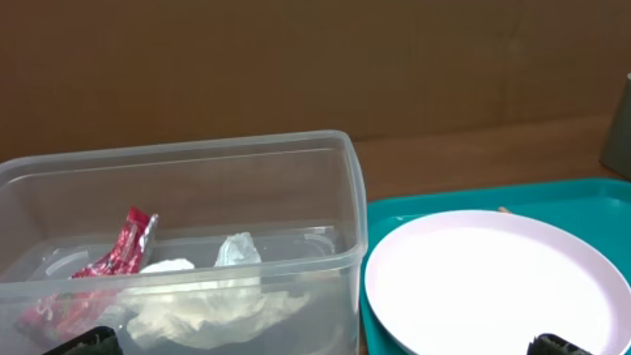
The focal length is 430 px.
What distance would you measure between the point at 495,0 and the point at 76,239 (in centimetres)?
56.7

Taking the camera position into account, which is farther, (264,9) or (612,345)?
(264,9)

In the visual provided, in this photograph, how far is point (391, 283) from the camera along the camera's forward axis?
334mm

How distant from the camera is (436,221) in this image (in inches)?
15.13

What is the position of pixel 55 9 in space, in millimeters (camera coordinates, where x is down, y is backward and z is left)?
(-208, -542, 322)

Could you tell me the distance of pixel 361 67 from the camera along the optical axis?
22.82 inches

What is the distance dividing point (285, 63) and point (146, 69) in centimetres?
18.4

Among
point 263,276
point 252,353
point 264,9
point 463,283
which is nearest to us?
point 263,276

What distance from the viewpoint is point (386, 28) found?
1.832ft

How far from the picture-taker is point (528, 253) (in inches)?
13.81

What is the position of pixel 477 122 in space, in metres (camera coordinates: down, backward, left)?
(-0.082, -0.624, -0.239)

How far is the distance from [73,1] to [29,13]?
60 millimetres

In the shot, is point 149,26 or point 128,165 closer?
point 128,165

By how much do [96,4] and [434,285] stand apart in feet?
1.69

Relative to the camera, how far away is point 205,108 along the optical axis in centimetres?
60.2

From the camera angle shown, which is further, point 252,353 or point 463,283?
point 463,283

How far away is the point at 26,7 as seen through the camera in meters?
0.54

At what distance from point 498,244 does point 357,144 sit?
0.954 ft

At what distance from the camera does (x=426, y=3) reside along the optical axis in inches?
21.53

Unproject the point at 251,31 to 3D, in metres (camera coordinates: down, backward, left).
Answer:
(-0.186, -0.556, 0.081)

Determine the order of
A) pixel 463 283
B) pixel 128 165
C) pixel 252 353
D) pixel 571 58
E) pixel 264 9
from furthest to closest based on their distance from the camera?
pixel 571 58, pixel 264 9, pixel 128 165, pixel 463 283, pixel 252 353

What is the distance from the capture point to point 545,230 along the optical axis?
356 mm

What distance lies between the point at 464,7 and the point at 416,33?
6.8 centimetres
